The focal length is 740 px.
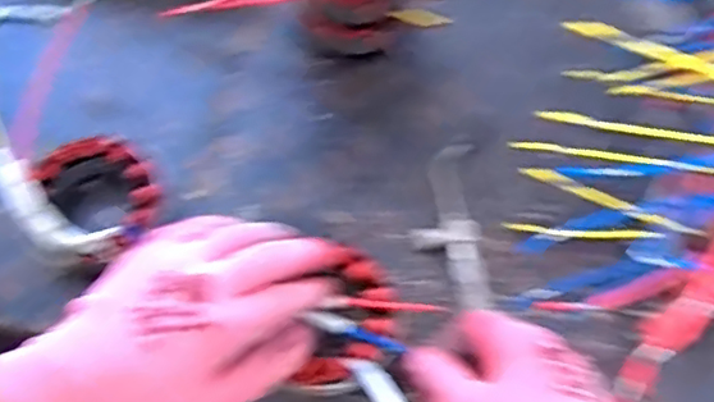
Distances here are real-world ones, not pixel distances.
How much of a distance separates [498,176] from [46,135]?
0.303 m

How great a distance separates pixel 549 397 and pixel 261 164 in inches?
9.68

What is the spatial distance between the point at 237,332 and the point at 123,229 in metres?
0.128

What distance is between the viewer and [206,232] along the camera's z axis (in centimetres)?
37.6

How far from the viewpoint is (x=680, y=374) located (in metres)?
0.438

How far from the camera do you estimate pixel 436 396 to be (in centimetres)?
36.8

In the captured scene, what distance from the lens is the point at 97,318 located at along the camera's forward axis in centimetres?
34.7

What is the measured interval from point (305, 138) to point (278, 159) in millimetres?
24

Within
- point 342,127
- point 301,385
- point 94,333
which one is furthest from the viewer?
point 342,127

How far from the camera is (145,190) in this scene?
45.1 cm

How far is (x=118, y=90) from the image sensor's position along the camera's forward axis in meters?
0.513

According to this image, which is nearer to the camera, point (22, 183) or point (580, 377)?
point (580, 377)

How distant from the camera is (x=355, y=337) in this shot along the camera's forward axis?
41.0 centimetres

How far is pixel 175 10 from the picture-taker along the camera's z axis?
523 millimetres

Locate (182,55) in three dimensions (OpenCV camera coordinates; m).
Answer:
(-0.131, -0.109, 0.545)

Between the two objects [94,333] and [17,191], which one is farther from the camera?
[17,191]

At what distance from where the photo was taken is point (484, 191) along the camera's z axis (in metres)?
0.488

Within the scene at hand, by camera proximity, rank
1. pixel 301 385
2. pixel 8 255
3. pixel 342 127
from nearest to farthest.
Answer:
pixel 301 385, pixel 8 255, pixel 342 127

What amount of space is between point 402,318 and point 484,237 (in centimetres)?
8.3

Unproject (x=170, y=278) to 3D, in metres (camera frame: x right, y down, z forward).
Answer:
(-0.089, 0.037, 0.346)

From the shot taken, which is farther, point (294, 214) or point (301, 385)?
point (294, 214)

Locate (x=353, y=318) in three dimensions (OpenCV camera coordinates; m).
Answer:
(-0.002, 0.067, 0.420)

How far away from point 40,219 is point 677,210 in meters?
0.355
